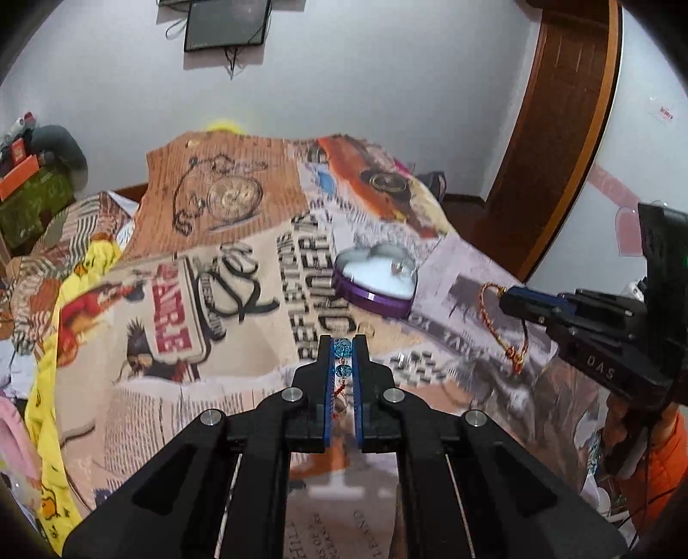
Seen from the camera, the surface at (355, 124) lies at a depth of 138.1 cm.
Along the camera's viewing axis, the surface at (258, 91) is 106.5 cm out.
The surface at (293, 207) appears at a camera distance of 52.3 cm.
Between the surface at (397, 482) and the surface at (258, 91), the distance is 151.1 cm.
